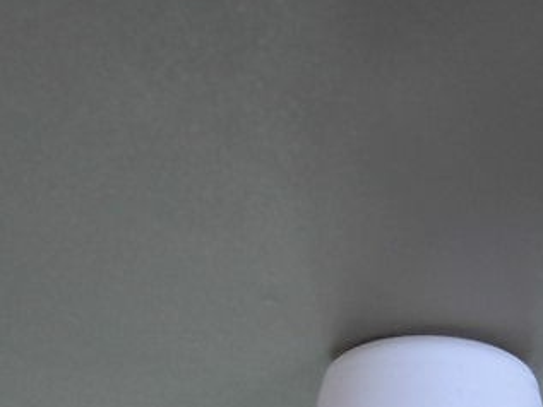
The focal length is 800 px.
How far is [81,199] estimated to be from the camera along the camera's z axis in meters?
0.155

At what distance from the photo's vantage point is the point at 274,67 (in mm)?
119

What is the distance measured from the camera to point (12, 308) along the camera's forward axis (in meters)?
0.202

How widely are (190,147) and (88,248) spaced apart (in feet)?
0.150

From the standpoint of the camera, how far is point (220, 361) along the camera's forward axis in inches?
8.61

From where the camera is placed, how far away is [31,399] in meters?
0.261

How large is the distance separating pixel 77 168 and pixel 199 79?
35 millimetres

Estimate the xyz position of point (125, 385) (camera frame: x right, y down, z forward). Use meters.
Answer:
(-0.043, 0.055, 0.242)

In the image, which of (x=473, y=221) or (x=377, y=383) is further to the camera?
(x=377, y=383)

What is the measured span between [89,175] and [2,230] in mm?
31

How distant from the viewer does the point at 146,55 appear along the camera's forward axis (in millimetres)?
121

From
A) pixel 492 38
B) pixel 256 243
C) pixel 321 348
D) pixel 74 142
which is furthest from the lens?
pixel 321 348

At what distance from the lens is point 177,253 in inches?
6.67

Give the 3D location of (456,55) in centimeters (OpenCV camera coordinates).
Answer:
(2.6, -2.1, 11.2)

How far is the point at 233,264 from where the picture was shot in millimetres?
170

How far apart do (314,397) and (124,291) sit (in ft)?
0.252

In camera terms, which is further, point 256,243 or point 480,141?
point 256,243

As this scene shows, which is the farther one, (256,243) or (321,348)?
(321,348)

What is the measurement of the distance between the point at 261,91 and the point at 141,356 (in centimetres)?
11.8

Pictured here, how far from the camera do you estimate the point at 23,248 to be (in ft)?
0.573

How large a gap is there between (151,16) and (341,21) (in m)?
0.026

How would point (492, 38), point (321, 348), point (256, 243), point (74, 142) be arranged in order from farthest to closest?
point (321, 348)
point (256, 243)
point (74, 142)
point (492, 38)

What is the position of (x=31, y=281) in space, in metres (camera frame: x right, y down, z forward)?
(-0.054, 0.018, 0.188)
